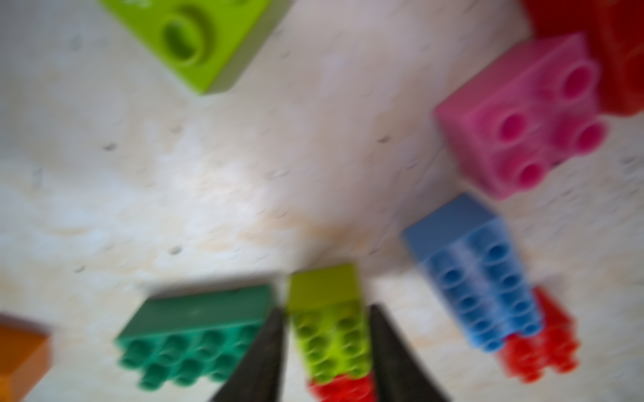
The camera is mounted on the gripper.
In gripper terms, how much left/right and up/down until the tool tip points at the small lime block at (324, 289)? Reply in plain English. 0.0 cm left and 1.3 cm up, then it's aligned.
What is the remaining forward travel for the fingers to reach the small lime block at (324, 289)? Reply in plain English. That'd be 0.7 cm.
